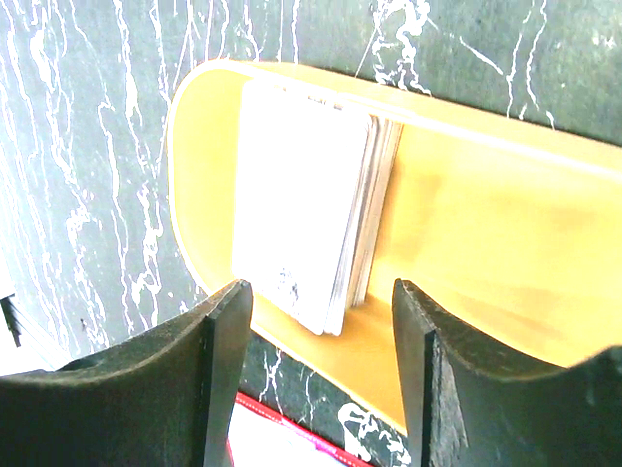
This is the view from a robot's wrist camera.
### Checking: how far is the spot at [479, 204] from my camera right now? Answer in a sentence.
The spot at [479, 204] sits 140 millimetres from the camera.

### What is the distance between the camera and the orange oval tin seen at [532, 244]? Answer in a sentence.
From the look of it, the orange oval tin seen at [532, 244] is 131 millimetres from the camera.

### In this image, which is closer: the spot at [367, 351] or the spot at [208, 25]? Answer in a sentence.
Of the spot at [367, 351] and the spot at [208, 25], the camera is closer to the spot at [367, 351].

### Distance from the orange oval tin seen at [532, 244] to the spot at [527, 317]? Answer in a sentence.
A straight line from the spot at [527, 317] to the orange oval tin seen at [532, 244] would be 26 millimetres long.

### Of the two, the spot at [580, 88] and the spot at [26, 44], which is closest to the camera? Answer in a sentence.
In this photo, of the spot at [580, 88] and the spot at [26, 44], the one closer to the camera is the spot at [580, 88].

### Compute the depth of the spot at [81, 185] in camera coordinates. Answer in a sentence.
The distance from the camera to the spot at [81, 185] is 357 millimetres.

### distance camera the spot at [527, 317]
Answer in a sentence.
The distance between the lens and the spot at [527, 317] is 139 millimetres.

